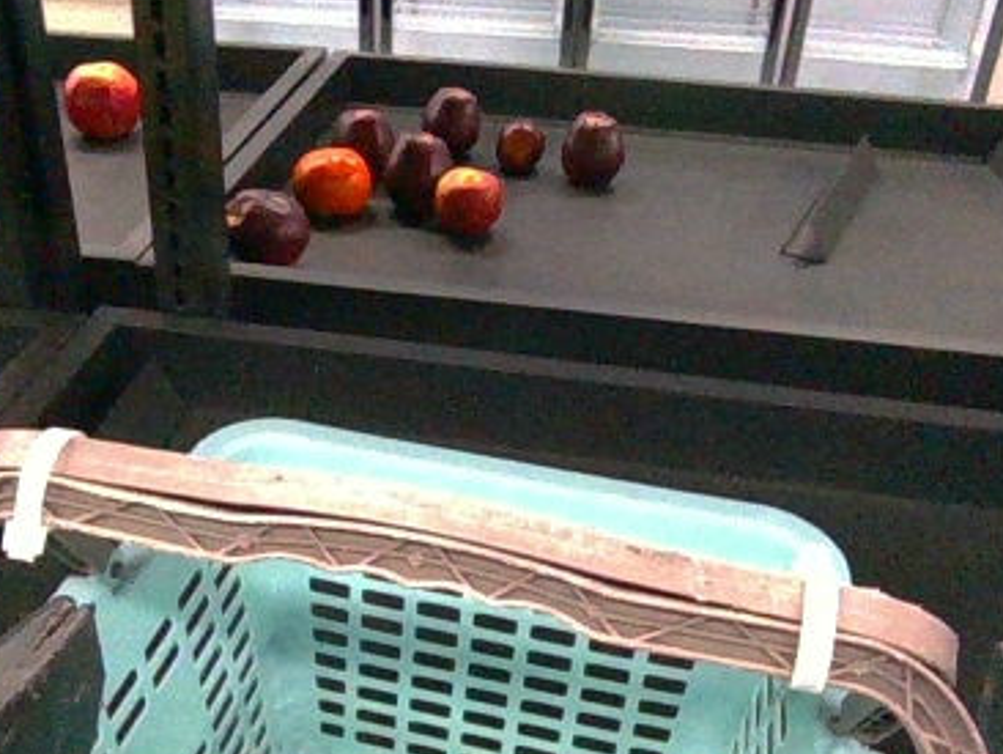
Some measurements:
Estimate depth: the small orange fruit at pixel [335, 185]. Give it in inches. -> 48.4 in
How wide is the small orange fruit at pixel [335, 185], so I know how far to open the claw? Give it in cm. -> 8.9 cm
